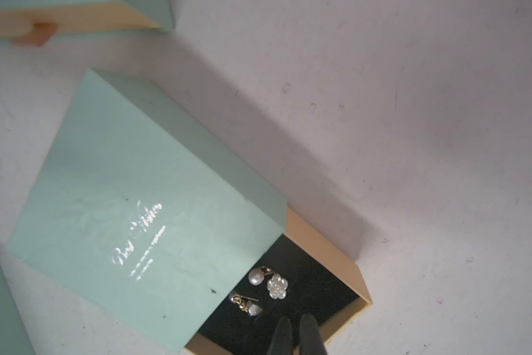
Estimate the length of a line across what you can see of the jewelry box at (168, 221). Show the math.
Actual span ≈ 15.7 cm
Edge pixels: (50, 149), (342, 327)
Apparent span = √((342 - 50)² + (327 - 149)²) = 342 px
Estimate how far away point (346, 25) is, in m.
0.11
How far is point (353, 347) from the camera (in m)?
0.17
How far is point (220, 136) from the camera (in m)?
0.12
